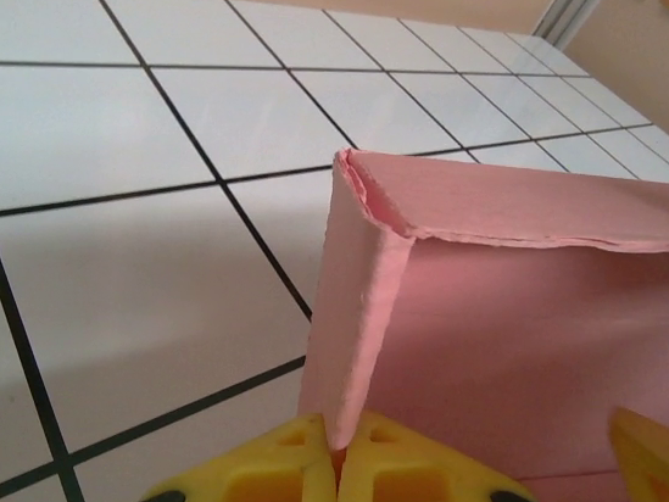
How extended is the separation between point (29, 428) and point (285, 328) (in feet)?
0.30

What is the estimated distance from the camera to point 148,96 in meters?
0.26

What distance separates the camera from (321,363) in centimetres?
9.1

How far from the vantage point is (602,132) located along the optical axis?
1.662 ft

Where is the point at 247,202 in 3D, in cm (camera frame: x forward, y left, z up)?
(23.3, 4.2, 2.3)

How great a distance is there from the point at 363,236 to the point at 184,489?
0.138 ft

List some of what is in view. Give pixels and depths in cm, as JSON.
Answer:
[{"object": "upright pink wall", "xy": [351, 323], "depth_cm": 6.9}]

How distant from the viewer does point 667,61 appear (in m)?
0.63

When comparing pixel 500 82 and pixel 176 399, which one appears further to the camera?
pixel 500 82

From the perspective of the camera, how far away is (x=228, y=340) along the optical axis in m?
0.18

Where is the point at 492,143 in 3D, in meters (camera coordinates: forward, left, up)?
(0.385, -0.125, 0.085)

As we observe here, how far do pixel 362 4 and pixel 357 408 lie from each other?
0.50m

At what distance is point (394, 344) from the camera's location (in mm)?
117

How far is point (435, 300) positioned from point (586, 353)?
51mm

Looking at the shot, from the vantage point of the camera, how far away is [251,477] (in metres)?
0.07

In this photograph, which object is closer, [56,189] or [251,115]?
[56,189]

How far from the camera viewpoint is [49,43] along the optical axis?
25.9 centimetres
